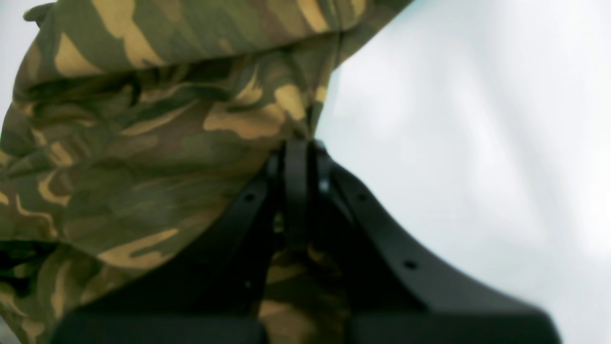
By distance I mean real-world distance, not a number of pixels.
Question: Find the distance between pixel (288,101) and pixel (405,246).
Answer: 85 mm.

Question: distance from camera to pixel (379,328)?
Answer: 38 mm.

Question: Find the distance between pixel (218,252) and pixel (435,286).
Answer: 49 mm.

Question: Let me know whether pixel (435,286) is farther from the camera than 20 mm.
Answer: Yep.

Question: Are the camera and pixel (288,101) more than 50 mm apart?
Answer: Yep.

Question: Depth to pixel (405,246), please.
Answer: 65 mm.

